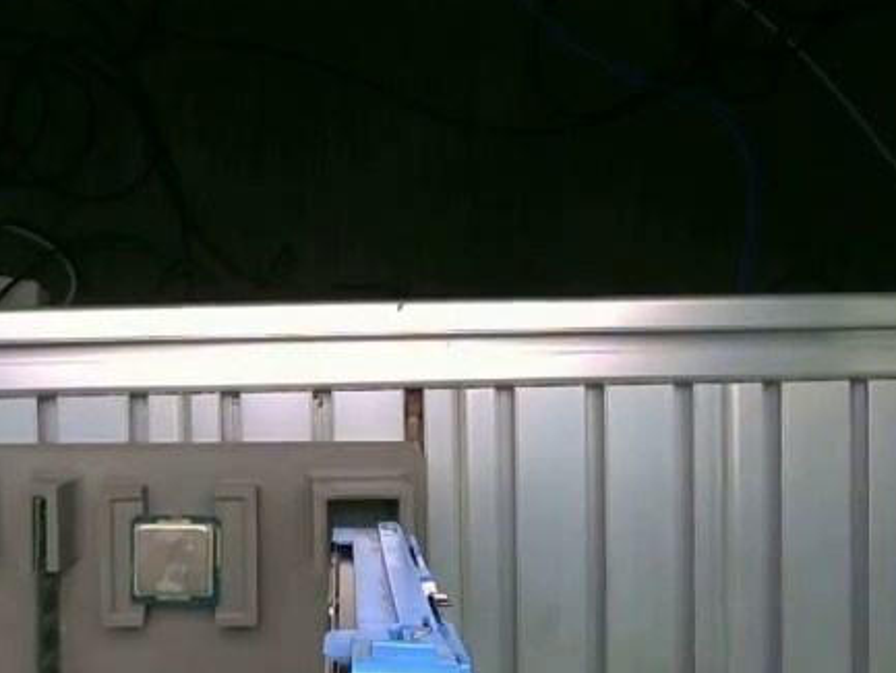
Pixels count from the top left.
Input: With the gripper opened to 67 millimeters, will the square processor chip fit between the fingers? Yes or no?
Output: Yes.
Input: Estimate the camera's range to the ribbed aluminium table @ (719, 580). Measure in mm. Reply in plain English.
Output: 365 millimeters from the camera.
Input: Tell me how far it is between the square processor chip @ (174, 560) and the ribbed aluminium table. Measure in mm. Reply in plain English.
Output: I get 240 millimeters.
